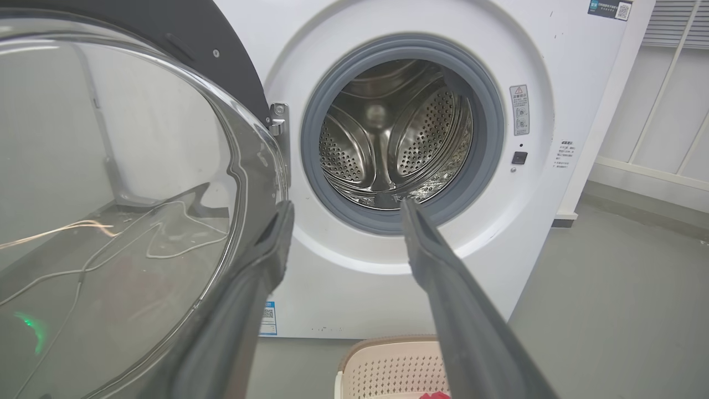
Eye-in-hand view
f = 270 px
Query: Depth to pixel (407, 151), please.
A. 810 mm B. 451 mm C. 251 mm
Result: A
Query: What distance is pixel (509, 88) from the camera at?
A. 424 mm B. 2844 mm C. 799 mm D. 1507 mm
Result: A
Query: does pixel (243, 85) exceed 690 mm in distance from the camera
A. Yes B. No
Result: B
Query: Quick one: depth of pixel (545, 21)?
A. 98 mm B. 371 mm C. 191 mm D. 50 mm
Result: B
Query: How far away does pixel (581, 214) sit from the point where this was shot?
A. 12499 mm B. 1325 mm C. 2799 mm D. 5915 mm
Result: B
